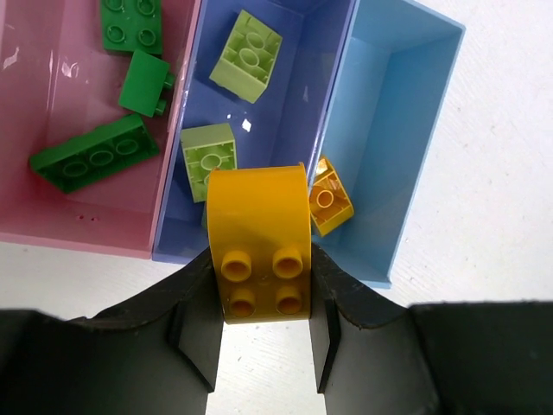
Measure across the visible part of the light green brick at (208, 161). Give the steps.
Real size ≈ 3.2 cm
Endpoints: (185, 166), (236, 156)
Size in pixels = √((236 - 185)² + (166 - 156)²) = 52 px
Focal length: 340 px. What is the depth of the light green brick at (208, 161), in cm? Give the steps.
Distance from the camera = focal length · real size / size in pixels = 340 · 3.2 / 52 = 20.9 cm
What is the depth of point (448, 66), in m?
0.20
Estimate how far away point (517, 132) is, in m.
0.32
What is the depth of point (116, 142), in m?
0.20
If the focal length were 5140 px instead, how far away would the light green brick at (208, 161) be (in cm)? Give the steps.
Distance from the camera = focal length · real size / size in pixels = 5140 · 3.2 / 52 = 316.3 cm
